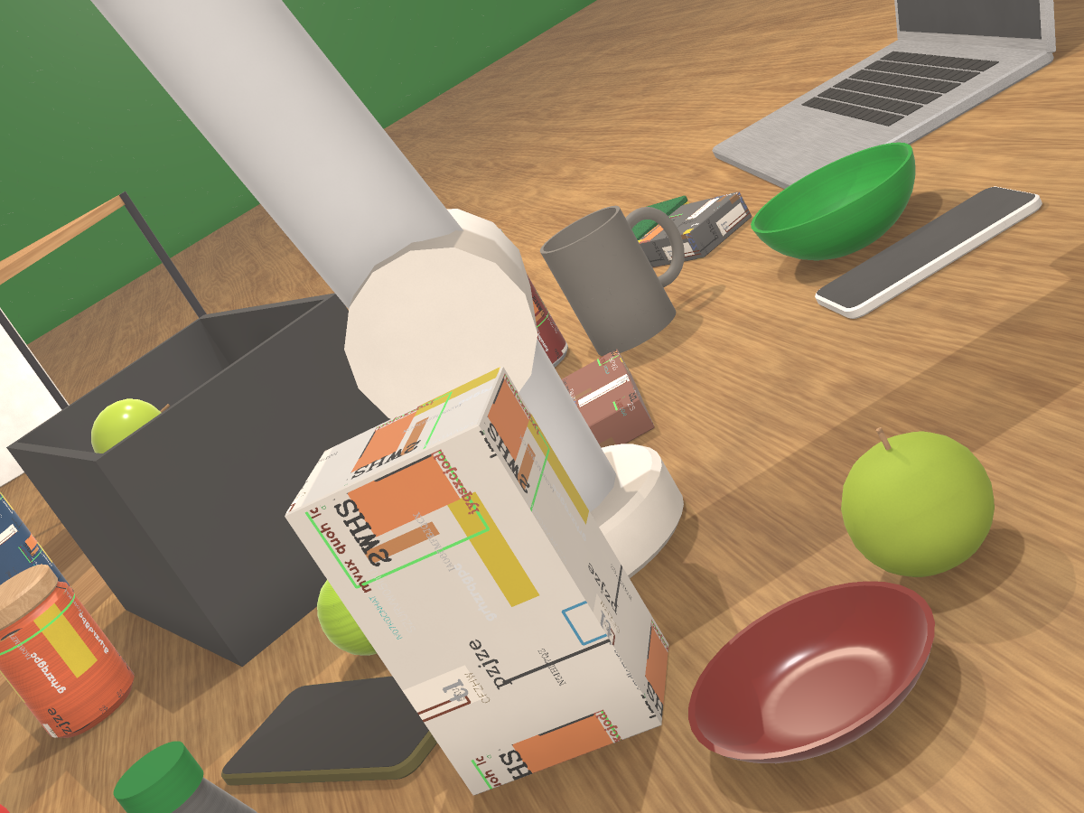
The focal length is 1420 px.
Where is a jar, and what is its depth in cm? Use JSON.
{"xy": [58, 655], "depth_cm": 97.6}
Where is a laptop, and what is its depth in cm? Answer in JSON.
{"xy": [901, 86], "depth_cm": 134.7}
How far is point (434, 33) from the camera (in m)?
4.072
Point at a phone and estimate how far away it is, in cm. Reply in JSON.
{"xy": [927, 250], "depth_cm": 94.3}
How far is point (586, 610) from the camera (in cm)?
60.5
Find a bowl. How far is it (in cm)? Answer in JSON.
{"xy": [813, 673], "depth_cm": 59.3}
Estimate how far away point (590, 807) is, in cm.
59.9
